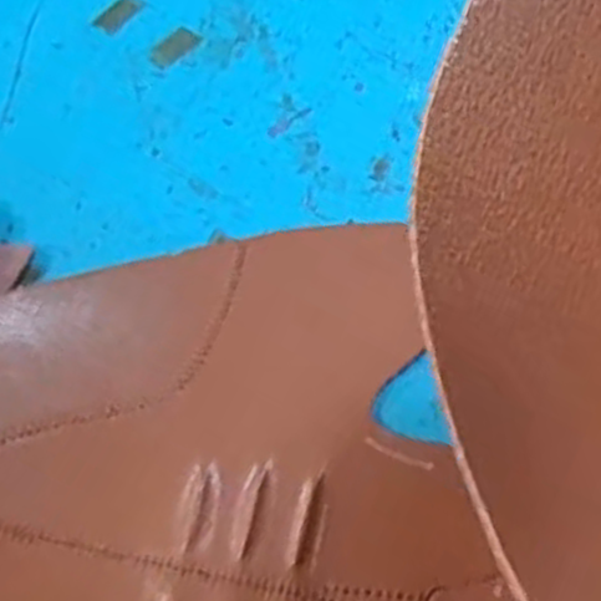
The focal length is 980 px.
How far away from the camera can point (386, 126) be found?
26.9cm

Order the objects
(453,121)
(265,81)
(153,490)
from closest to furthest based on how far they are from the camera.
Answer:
(453,121), (153,490), (265,81)

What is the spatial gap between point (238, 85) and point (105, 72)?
0.039 metres

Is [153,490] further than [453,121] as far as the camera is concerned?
Yes

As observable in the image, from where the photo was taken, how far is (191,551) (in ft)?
0.790

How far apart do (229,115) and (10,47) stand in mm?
69

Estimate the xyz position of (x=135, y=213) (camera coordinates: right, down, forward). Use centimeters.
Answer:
(-4.4, -2.4, 27.2)

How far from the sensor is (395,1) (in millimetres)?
281

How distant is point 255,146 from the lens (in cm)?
27.3

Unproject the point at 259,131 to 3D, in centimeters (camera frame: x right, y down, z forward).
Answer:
(-1.1, -4.7, 27.4)

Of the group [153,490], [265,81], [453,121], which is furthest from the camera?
[265,81]

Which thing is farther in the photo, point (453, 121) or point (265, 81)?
point (265, 81)

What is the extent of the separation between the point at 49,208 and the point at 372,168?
0.290ft

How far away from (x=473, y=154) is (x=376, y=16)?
0.612 ft

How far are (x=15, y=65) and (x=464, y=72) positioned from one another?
0.214 metres

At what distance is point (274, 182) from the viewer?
26.9 centimetres

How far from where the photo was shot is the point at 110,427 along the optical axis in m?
0.251

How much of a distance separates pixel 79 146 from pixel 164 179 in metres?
0.027

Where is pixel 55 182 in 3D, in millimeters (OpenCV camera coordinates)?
(-66, -33, 278)

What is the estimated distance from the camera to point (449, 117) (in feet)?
0.344

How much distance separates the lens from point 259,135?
274 millimetres

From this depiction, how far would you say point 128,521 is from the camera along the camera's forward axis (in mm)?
246
